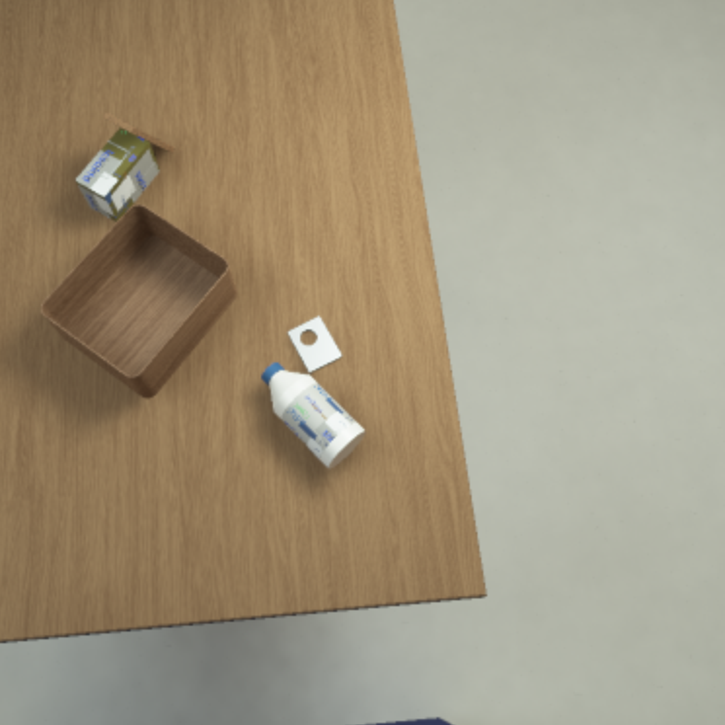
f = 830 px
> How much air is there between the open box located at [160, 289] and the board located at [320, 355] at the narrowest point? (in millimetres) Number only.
91
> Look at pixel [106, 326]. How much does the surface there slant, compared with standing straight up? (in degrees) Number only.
90
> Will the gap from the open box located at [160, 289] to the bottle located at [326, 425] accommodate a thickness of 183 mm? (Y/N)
N.
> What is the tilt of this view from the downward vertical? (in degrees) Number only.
19
